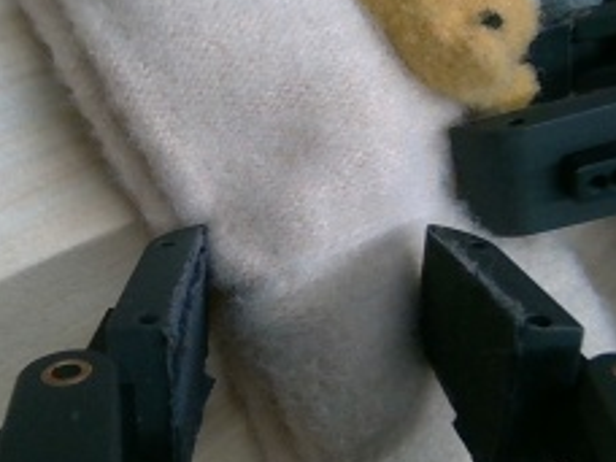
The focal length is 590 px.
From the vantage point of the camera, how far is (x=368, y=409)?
0.305ft

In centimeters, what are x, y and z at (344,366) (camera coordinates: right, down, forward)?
(0.5, 2.1, 9.1)

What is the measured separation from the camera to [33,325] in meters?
0.10

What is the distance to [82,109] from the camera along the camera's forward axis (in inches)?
4.30

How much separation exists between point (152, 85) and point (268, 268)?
3.2 centimetres

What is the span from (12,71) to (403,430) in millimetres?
96

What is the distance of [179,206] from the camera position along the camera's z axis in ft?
0.29

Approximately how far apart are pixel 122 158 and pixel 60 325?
0.103 ft

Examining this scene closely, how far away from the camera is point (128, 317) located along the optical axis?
6.6 centimetres

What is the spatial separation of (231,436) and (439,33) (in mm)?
80

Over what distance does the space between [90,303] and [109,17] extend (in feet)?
0.16

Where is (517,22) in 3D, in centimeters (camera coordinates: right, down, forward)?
(3.3, -3.3, 9.5)

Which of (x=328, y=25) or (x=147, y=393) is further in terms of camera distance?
(x=328, y=25)

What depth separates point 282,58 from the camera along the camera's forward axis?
8.8 centimetres

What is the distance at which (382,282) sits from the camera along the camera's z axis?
0.312 ft

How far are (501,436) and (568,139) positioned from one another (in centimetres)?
4.9

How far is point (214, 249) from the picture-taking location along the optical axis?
0.09 m

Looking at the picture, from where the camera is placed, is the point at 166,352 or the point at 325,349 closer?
the point at 166,352

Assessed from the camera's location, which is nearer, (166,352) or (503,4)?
(166,352)

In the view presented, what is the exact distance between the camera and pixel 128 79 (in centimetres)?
8.4

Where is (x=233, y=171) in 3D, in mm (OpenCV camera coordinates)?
(-11, -9, 88)
